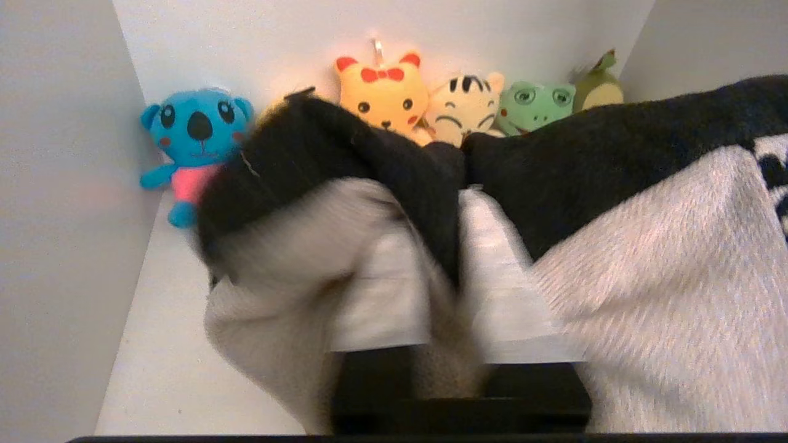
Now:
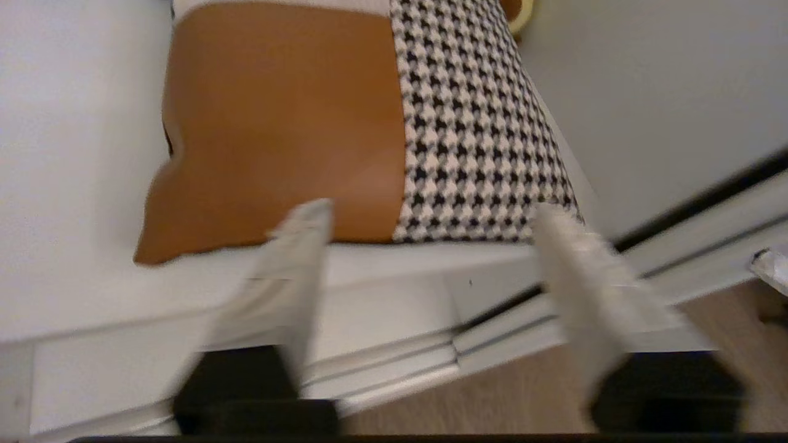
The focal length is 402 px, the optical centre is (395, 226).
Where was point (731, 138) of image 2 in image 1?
out of view
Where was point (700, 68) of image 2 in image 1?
out of view
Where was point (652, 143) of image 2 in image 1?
out of view
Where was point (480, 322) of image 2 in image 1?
out of view
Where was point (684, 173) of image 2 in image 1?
out of view
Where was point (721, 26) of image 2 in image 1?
out of view
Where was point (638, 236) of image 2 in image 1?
out of view
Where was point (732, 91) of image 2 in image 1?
out of view
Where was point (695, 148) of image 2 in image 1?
out of view
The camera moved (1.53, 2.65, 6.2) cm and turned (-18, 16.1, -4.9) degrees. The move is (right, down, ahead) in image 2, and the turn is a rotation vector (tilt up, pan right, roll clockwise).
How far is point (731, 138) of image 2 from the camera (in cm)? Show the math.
Same point in image 1: out of view, so can't triangulate
Depth by eye ≈ 42.4 cm
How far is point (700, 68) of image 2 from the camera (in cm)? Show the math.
Same point in image 1: out of view, so can't triangulate
Depth by eye ≈ 44.3 cm
